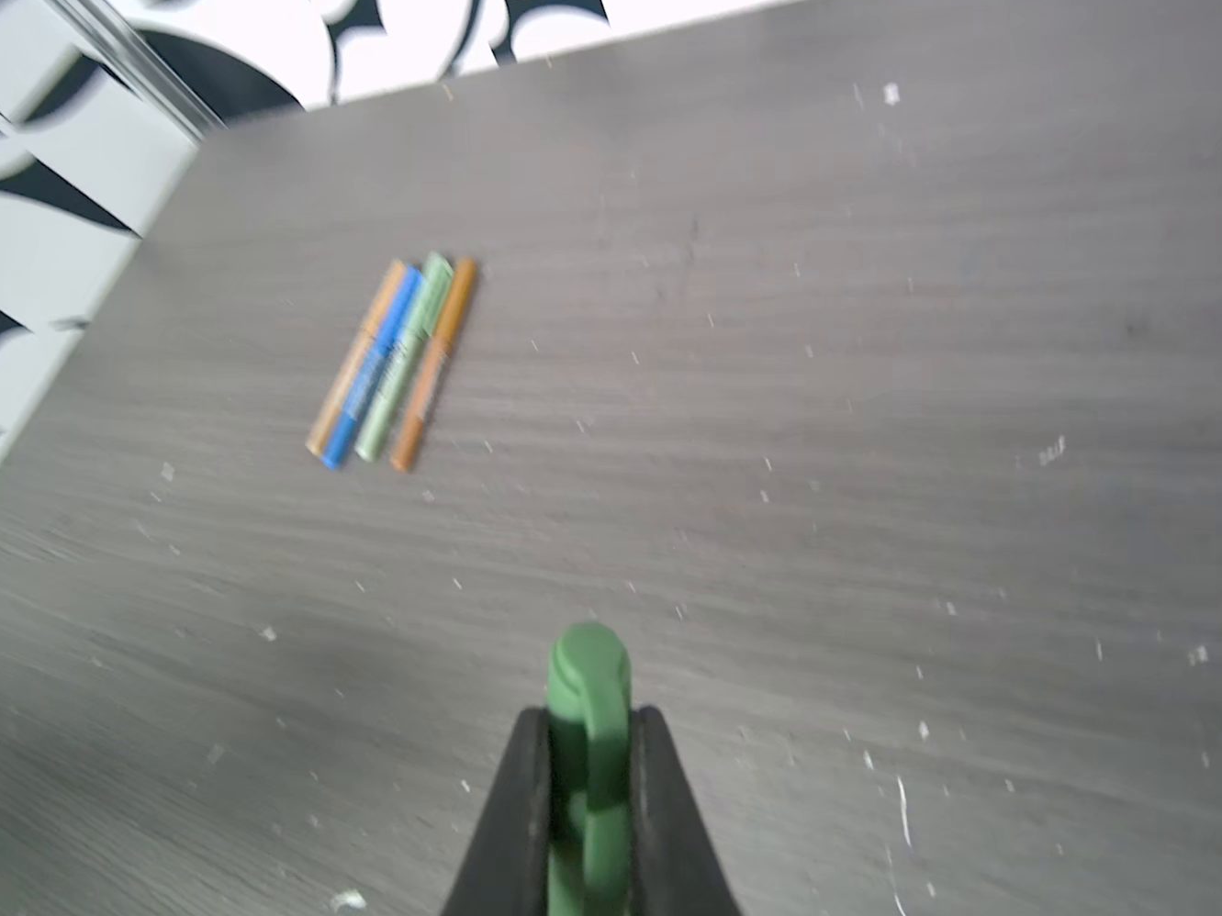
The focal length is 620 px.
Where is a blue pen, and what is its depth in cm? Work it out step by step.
Location: (410, 282)
Edges: (329, 467), (412, 269)
Apparent size = √((412 - 329)² + (467 - 269)²) = 215 px
Real size ≈ 13.6 cm
Depth = focal length × real size / apparent size = 620 × 13.6 / 215 = 39.2 cm
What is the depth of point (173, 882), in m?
0.299
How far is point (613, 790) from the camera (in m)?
0.084
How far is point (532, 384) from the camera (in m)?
0.356
